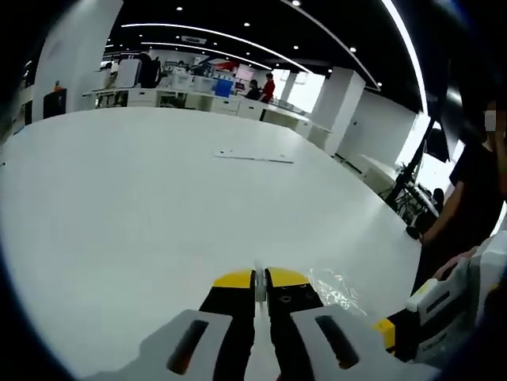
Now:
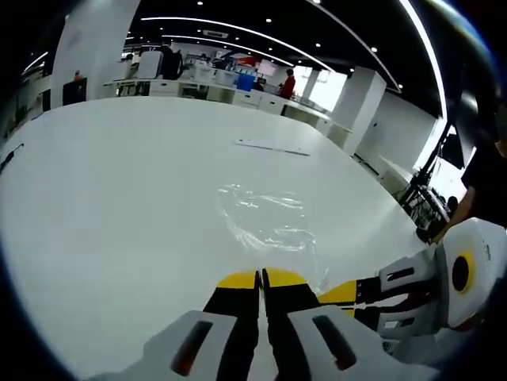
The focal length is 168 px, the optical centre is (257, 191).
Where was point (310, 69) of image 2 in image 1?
[287, 72]
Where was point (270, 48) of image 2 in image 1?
[248, 53]
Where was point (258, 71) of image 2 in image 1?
[236, 76]
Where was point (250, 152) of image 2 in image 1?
[232, 164]
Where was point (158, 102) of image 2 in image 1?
[138, 113]
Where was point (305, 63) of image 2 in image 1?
[283, 66]
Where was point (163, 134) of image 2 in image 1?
[140, 150]
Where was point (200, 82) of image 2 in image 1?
[178, 89]
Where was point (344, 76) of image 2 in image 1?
[323, 77]
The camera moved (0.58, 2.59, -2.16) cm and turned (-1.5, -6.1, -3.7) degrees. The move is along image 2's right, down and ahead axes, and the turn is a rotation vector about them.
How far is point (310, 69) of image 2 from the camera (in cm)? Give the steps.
Same point in image 1: (287, 72)
Lens distortion: too large to triangulate
Estimated depth ≈ 520.8 cm
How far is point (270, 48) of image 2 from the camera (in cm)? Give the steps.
Same point in image 1: (248, 53)
Lens distortion: too large to triangulate
Estimated depth ≈ 496.1 cm
